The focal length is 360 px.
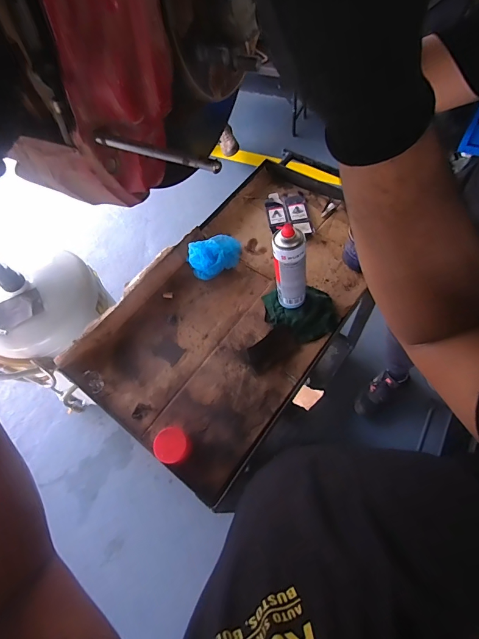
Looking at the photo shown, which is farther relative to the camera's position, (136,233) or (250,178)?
(136,233)

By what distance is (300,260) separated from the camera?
722mm

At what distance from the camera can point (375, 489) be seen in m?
0.31

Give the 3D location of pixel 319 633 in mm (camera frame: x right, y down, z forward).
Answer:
(47, 184, 212)

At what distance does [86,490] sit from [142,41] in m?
1.66

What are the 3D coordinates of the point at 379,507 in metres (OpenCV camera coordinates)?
(0.107, 0.144, 0.277)

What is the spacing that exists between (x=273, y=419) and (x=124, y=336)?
39.4 centimetres

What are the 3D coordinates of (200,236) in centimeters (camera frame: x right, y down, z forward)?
(-10.3, -22.1, 96.2)

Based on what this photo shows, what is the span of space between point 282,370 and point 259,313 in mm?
150

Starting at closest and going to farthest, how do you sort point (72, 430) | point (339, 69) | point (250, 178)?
point (339, 69), point (250, 178), point (72, 430)

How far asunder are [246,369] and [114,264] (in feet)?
4.91

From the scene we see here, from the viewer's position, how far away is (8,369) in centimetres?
112.7

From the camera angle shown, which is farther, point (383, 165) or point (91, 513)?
point (91, 513)

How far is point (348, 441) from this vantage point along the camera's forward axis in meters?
1.46

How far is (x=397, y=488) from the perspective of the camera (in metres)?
0.29

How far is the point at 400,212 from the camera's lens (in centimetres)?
22.0

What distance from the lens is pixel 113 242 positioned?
2.13 metres

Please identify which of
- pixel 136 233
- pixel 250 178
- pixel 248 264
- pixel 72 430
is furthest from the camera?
pixel 136 233

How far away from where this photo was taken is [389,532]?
248 mm

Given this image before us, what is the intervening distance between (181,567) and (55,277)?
1.15 m

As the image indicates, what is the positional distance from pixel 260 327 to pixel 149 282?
0.30 meters

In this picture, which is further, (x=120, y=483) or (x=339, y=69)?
(x=120, y=483)

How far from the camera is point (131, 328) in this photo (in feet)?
2.82
